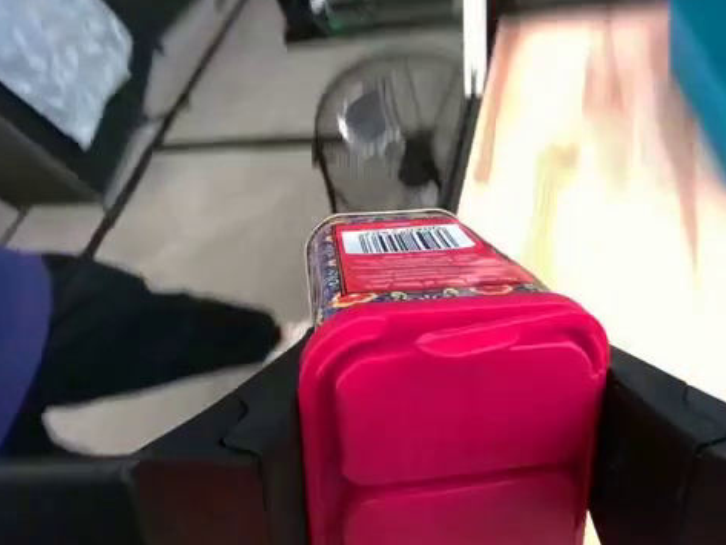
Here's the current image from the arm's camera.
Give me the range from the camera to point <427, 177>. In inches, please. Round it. 46 inches.
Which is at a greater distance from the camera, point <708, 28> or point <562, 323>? Point <708, 28>.
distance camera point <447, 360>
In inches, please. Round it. 3 inches.
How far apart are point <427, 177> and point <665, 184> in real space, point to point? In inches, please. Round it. 32 inches.
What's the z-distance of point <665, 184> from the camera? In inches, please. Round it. 15 inches.
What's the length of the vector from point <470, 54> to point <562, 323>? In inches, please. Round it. 19 inches.
